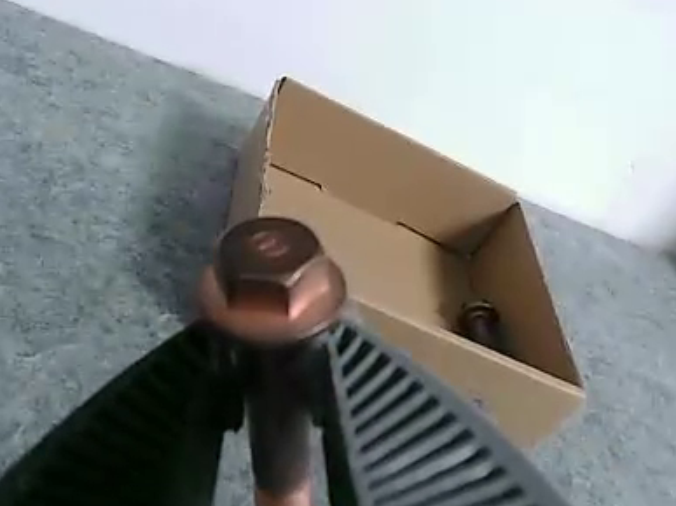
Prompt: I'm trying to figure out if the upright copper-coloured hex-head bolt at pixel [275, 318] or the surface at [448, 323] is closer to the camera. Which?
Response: upright copper-coloured hex-head bolt at pixel [275, 318]

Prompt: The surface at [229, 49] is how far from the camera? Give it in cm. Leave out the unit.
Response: 47.8

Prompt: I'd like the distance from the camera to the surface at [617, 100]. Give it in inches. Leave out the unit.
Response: 21.9

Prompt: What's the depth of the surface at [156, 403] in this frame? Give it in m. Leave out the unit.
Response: 0.107

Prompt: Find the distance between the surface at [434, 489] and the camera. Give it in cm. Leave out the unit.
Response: 9.1

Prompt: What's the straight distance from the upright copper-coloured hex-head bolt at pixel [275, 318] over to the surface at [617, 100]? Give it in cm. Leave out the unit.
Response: 50.5

